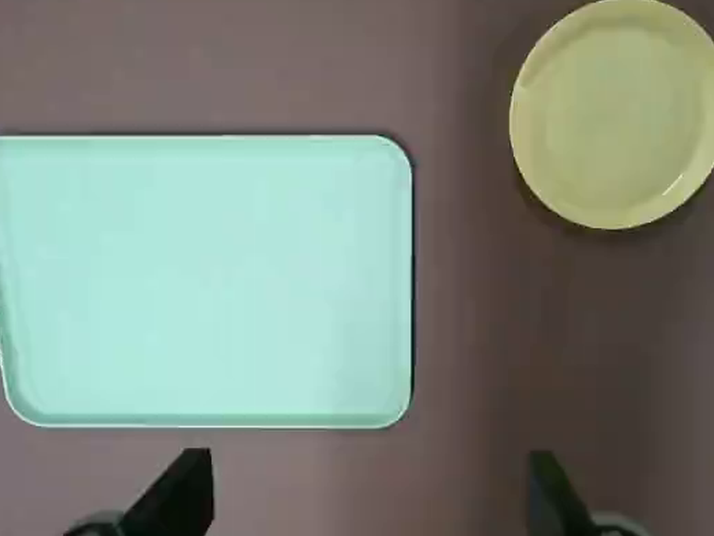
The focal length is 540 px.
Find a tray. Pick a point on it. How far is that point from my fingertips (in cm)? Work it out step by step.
Where the fingertips would meet: at (372, 458), depth ≈ 15.6 cm
Tray: at (183, 281), depth ≈ 48.4 cm
Forward = object depth - fingertip depth = 48.4 - 15.6 = 32.8 cm
Right of the fingertips ≈ -18.9 cm
Down from the fingertips ≈ -5.4 cm
Straight-line distance = sqrt(forward^2 + right^2 + down^2) = sqrt(32.8^2 + (-18.9)^2 + (-5.4)^2) = 38.2 cm
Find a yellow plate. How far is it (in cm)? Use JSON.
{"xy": [619, 123], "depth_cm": 45.6}
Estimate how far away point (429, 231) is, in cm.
47.8
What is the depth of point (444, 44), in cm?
44.5
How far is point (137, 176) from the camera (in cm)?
46.4
